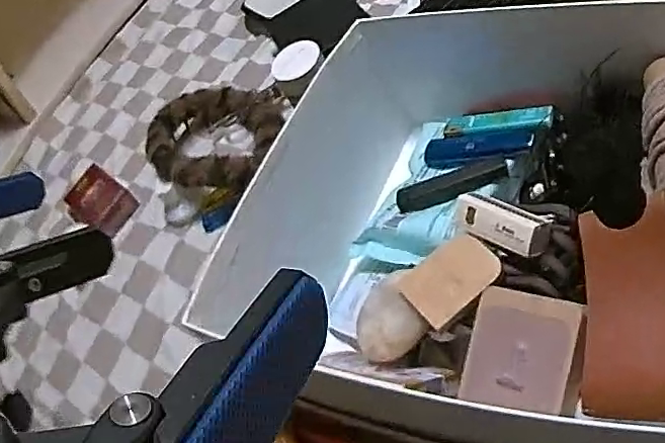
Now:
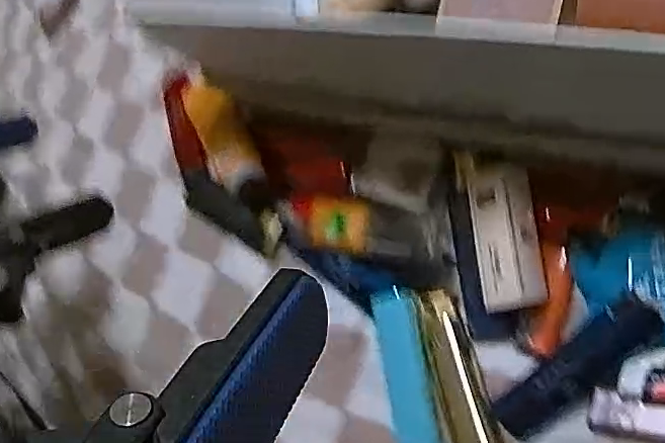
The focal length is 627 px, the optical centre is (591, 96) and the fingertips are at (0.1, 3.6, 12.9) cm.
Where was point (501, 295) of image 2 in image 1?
out of view
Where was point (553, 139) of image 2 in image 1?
out of view
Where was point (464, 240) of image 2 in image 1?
out of view
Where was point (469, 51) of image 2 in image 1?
[494, 416]
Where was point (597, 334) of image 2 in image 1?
out of view
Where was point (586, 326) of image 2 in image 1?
out of view
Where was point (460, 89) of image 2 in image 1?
[486, 436]
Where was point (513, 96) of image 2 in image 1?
out of view
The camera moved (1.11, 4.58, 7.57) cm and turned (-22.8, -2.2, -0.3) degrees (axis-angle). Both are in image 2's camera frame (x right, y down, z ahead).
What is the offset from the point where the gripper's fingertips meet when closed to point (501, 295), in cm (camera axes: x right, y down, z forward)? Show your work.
Match in image 1: out of view, so can't triangulate
Estimated depth ≈ 23.0 cm
Right of the camera ≈ -3.4 cm
Down from the camera ≈ 7.6 cm
From the fingertips = (right, down, depth) − fingertips = (-3.4, 7.6, 23.0) − (0.1, 3.6, 12.9) = (-3.5, 4.0, 10.1) cm
Would closing now pinch that exact spot? no
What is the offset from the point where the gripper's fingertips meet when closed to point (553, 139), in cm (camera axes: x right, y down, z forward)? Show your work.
Match in image 1: out of view, so can't triangulate
Estimated depth ≈ 23.2 cm
Right of the camera = (x − centre x) × depth ÷ focal length = (553 − 591) × 23.2 ÷ 627 = -1.4 cm
Down from the camera = (y − centre y) × depth ÷ focal length = (139 − 96) × 23.2 ÷ 627 = 1.6 cm
From the fingertips = (right, down, depth) − fingertips = (-1.4, 1.6, 23.2) − (0.1, 3.6, 12.9) = (-1.5, -2.0, 10.3) cm
Would closing now pinch that exact spot? no
